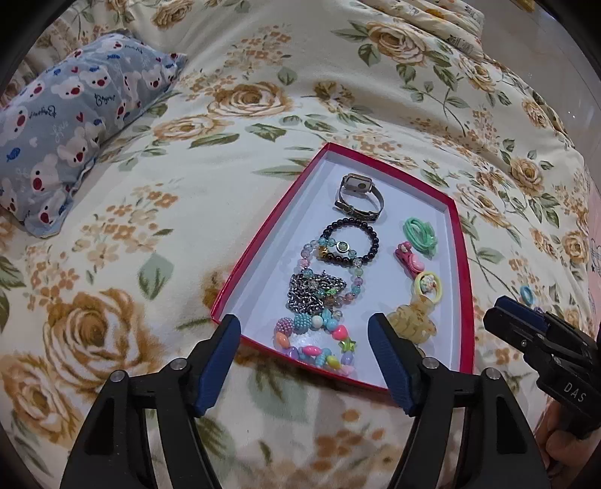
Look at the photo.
range to the floral bed at (233, 94)	16.2 in.
range to the watch at (359, 198)	11.2 in.
range to the red box at (263, 241)	7.9 in.
range to the pink clip at (408, 258)	8.9 in.
range to point (233, 238)	8.9 in.
